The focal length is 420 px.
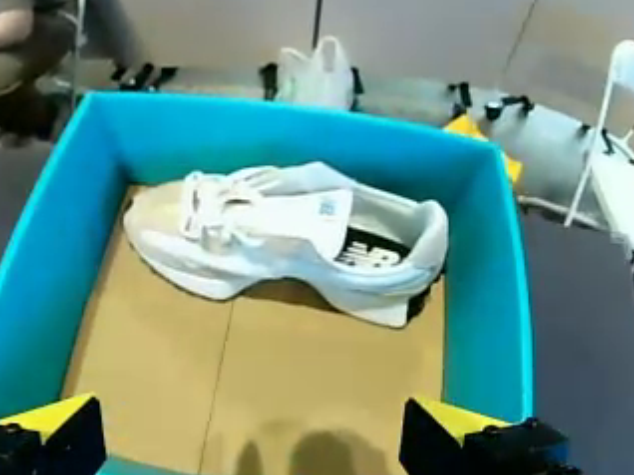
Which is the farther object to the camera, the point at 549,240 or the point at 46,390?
the point at 549,240

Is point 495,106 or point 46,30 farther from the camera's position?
point 495,106

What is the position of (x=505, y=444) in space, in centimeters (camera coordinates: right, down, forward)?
(4.4, 4.5, 8.0)

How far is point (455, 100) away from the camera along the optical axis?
5.664 ft

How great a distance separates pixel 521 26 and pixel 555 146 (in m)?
0.642

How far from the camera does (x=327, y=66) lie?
137.1cm

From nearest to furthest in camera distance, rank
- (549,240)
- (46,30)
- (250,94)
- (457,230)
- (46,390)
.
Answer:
(46,390)
(457,230)
(549,240)
(46,30)
(250,94)

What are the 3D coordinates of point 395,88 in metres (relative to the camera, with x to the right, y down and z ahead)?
(0.355, -0.639, 1.726)

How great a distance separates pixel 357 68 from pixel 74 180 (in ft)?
4.857

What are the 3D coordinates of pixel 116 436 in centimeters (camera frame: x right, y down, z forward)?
(-17.1, 17.6, 30.9)

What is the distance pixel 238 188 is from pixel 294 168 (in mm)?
50

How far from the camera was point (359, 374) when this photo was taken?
368 millimetres

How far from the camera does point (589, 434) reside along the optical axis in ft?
1.185

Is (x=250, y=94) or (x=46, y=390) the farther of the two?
(x=250, y=94)

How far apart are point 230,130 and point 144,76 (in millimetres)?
1415

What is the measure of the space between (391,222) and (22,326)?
1.064 ft

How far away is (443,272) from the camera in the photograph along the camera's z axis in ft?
1.406

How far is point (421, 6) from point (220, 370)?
145.1cm

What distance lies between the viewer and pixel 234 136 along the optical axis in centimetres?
36.4

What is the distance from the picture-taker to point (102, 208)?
0.377 meters

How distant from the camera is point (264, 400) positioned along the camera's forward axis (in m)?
0.346

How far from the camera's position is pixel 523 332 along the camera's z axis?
0.261 m

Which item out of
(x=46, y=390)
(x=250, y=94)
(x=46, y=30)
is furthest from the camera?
(x=250, y=94)
